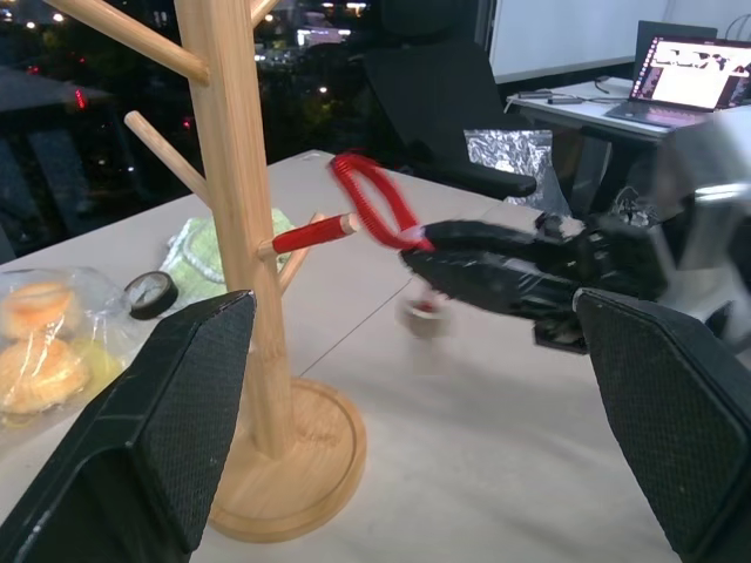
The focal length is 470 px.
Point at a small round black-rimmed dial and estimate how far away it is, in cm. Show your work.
Position in the image: (149, 293)
Opposite edges: (130, 307), (173, 281)
Span in the image = √((173 − 130)² + (307 − 281)²) = 50 px
True span ≈ 4.9 cm
Distance from the camera = focal length × true span / span in the image = 470 × 4.9 / 50 = 46.1 cm
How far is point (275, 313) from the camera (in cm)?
26.8
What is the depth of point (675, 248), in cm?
18.5
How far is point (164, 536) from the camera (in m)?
0.064
